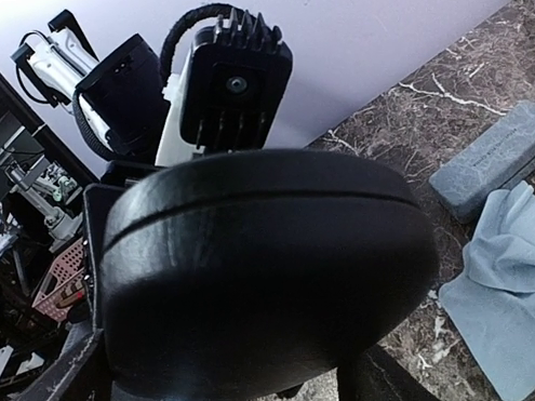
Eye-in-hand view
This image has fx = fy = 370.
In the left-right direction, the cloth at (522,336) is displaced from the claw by 22.7 cm right.
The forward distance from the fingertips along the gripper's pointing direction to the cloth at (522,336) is 6.0 cm.
